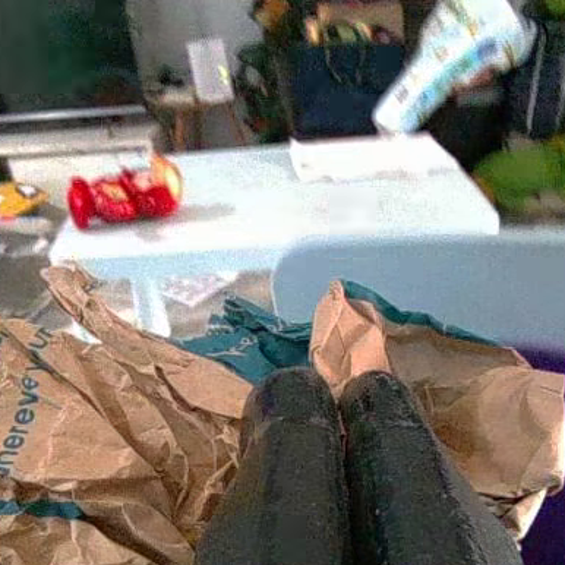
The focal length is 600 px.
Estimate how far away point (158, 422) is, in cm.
11.4
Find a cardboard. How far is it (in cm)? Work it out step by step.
Pixel: (492, 409)
Endpoints: (328, 290), (564, 476)
Span in the image = √((564 - 328)² + (476 - 290)²) = 300 px
Real span ≈ 5.7 cm
Depth = focal length × real span / span in the image = 600 × 5.7 / 300 = 11.4 cm
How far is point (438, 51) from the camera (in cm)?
142.7
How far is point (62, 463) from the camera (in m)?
0.104
